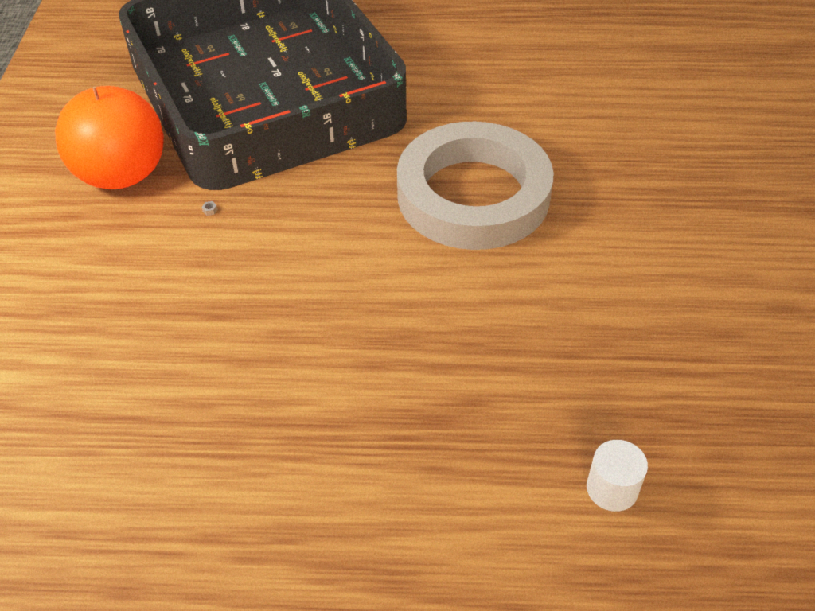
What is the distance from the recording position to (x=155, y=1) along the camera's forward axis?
80.1 centimetres

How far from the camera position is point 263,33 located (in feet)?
2.766

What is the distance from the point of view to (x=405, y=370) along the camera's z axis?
0.599 m

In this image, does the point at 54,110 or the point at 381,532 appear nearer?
the point at 381,532

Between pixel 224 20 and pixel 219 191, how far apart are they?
0.713 feet

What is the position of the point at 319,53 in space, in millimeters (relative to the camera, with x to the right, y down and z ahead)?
(-78, -222, 821)

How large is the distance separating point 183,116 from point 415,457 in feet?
1.227

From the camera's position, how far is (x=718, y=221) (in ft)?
2.247

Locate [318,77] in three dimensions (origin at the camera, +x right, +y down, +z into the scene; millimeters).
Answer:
(-76, -196, 799)

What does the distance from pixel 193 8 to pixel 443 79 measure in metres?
0.231

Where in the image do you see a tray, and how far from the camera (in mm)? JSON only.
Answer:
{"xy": [261, 79], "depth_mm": 798}

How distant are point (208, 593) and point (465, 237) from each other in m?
0.297

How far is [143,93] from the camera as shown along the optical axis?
0.792 m

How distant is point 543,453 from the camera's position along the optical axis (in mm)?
558

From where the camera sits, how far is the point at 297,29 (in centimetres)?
84.6

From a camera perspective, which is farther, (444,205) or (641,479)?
(444,205)

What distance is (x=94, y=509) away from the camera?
0.537m

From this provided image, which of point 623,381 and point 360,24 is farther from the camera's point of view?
point 360,24

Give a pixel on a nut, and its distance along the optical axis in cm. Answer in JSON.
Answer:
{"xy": [208, 206], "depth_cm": 69.8}
